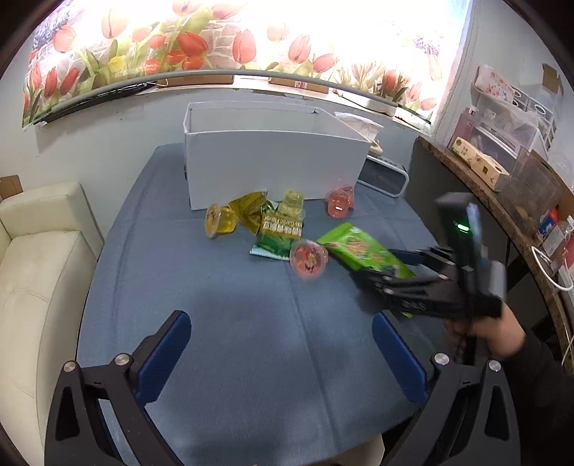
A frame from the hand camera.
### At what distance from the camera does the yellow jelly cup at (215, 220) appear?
roughly 0.26 m

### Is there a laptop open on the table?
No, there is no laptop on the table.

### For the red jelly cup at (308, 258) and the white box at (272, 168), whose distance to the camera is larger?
the white box

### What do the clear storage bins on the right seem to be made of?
Clear plastic

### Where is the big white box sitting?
It is on the far end of the blue-grey table.

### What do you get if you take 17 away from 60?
43

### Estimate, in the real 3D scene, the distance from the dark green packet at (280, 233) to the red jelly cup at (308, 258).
roughly 0.05 m

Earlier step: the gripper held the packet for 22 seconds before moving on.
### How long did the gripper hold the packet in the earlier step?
22 seconds

